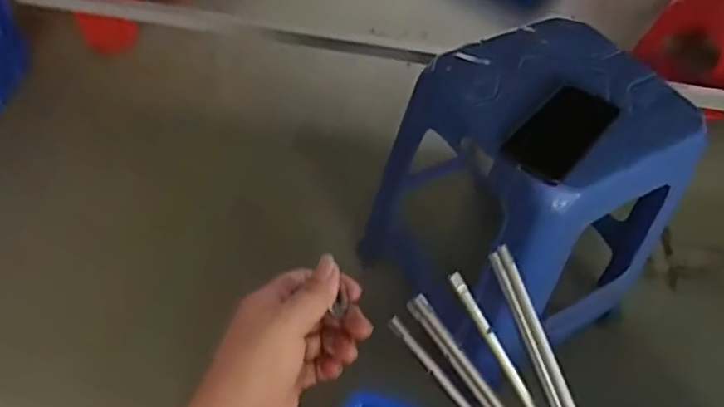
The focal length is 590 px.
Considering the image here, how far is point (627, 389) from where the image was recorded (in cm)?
110.2

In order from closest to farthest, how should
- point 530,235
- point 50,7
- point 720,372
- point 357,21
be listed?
point 530,235 → point 720,372 → point 50,7 → point 357,21

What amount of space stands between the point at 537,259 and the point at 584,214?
73 mm

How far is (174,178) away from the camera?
5.061ft

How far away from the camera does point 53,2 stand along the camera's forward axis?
129.0 centimetres

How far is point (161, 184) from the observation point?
1532 mm

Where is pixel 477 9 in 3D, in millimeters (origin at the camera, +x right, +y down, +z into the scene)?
(342, -573, 1735)

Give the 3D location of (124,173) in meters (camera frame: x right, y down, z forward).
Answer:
(-0.597, -0.076, 1.475)

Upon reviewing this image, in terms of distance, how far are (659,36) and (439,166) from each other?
2.752 ft

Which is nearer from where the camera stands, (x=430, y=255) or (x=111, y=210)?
(x=430, y=255)

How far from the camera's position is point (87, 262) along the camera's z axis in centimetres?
145.8

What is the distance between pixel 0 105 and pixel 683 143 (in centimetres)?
120.3

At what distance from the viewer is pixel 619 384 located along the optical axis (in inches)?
43.57

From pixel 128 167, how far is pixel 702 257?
1.317 meters

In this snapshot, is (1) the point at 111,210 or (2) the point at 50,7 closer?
(2) the point at 50,7

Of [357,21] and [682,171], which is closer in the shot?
[682,171]

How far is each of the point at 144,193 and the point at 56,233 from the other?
0.734ft

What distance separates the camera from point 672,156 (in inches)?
27.70

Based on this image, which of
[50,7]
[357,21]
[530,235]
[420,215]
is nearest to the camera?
[530,235]

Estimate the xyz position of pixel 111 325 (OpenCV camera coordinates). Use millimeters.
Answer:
(-637, 309, 1494)

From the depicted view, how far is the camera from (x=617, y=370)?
1.115 meters

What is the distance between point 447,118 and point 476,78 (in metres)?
0.064

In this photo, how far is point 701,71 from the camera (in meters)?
1.396
